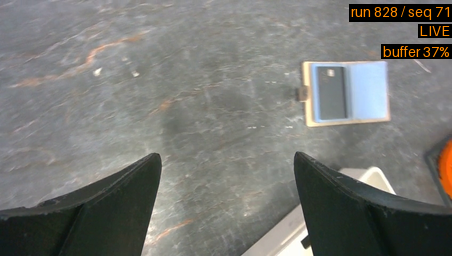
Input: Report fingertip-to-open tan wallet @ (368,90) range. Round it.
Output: Around 13 in, I'd say.
